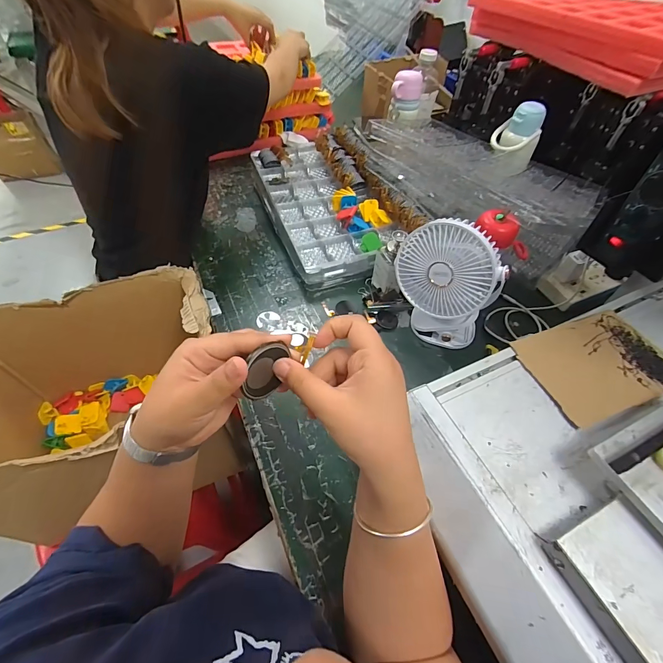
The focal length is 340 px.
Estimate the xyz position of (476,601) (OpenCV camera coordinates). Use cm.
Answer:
(11.9, 22.3, 28.3)

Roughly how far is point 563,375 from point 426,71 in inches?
33.65

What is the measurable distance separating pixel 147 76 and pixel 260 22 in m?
0.568

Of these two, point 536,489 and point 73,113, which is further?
point 73,113

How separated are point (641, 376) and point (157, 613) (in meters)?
0.488

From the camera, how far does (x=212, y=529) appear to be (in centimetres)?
75.2

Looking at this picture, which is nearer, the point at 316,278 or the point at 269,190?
the point at 316,278

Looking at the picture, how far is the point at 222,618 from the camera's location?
239mm

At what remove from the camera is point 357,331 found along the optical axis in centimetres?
25.3

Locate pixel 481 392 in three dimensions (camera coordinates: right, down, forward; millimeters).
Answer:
(163, 66, 373)

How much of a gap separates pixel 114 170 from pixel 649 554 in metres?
0.902

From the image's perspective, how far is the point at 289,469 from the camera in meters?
0.459

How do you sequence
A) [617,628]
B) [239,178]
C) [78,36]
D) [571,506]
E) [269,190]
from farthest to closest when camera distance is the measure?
[239,178], [269,190], [78,36], [571,506], [617,628]

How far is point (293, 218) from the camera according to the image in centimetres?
74.9

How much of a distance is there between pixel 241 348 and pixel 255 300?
403mm

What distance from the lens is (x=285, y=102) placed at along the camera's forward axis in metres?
0.957

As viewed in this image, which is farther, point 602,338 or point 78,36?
point 78,36

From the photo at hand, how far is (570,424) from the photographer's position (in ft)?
1.140

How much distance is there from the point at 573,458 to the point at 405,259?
1.092 ft

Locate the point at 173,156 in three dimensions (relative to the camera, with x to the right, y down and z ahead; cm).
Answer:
(-29.0, -32.1, 63.0)

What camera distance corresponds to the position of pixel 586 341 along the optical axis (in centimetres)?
40.7

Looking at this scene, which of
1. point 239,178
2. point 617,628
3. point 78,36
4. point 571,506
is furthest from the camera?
point 239,178

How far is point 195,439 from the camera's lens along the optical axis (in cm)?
27.8
